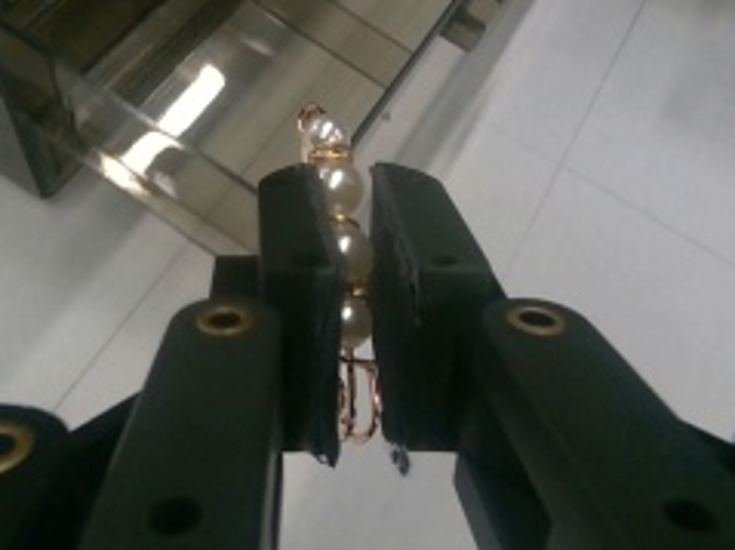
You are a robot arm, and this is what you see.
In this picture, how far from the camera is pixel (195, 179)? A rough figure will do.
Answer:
156 mm
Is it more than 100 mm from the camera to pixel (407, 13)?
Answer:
yep
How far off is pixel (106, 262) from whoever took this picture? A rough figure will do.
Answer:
196 mm
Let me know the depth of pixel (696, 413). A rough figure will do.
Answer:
223 mm
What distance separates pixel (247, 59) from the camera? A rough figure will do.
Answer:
242 mm
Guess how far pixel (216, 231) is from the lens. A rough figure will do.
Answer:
168 mm
